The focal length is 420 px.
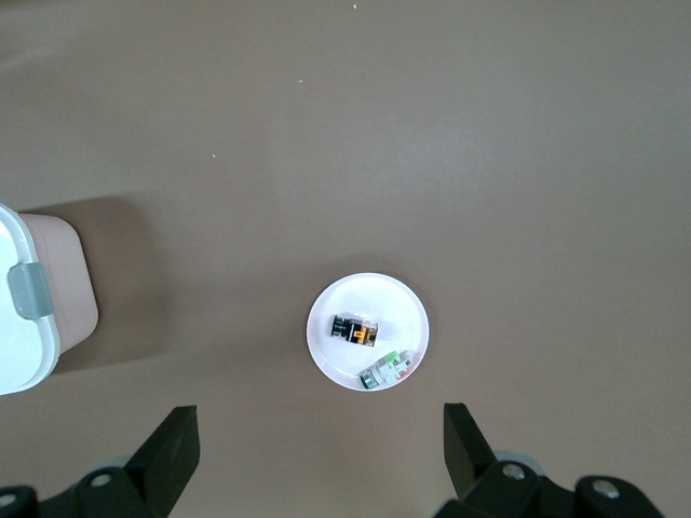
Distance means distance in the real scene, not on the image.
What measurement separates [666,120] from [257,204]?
2.008ft

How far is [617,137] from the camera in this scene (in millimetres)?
607

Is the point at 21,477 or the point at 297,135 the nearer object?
the point at 297,135

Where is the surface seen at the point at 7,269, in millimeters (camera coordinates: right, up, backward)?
(-398, -10, -483)

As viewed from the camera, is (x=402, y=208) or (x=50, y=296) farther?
(x=402, y=208)

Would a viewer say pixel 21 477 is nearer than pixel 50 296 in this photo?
No

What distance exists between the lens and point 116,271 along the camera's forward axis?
64.0cm

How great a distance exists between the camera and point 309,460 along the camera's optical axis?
676 mm

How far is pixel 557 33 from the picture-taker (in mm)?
590

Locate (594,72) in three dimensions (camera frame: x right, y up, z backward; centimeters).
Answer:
(35.5, 27.1, -59.6)

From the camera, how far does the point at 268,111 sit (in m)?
0.61

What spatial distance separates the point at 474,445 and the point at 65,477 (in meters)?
0.82

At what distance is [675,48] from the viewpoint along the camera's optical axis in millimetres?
590

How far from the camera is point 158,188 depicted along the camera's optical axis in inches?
24.56

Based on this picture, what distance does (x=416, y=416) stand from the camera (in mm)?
665

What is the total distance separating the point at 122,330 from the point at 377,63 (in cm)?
56.2

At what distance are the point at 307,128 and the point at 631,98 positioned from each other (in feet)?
1.55
